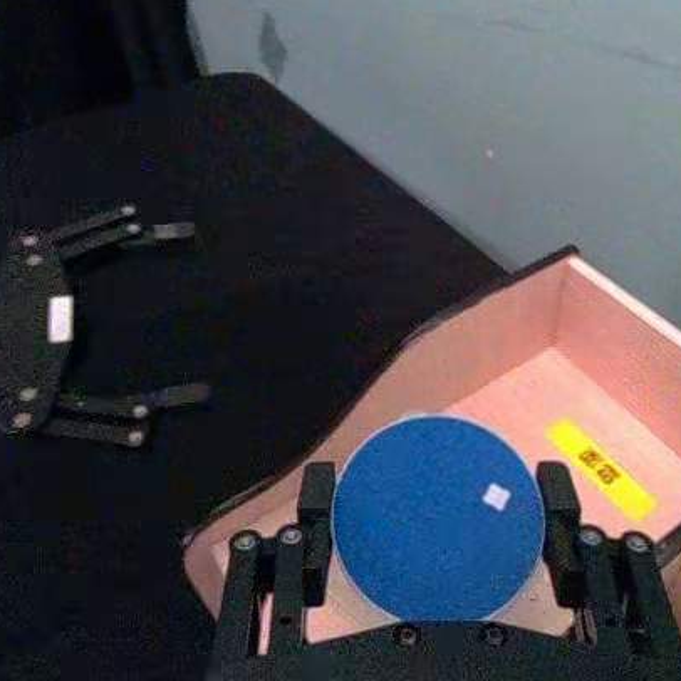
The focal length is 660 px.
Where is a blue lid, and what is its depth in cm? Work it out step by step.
Location: (436, 517)
Endpoints: (332, 518), (542, 518)
Apparent span = 542 - 332 = 210 px
Real span ≈ 4.8 cm
Depth = focal length * real span / apparent span = 660 * 4.8 / 210 = 15.1 cm
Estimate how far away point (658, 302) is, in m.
0.378
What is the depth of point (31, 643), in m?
0.301
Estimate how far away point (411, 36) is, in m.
0.468
